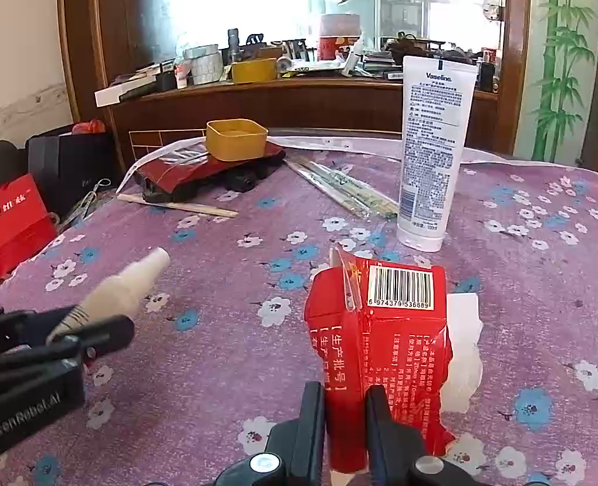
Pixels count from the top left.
[request] Tell me how far into the scene the crushed red carton sits, measured from the camera. Give it in cm.
[reply] 11.7
[request] Check if point column 123, row 414 is closer to camera than point column 590, row 193. Write 1 for yes and 0 for no.
[reply] 1
[request] Work out how far point column 472, row 168 is from the camera's viewpoint. Give it in cm.
[reply] 46.2
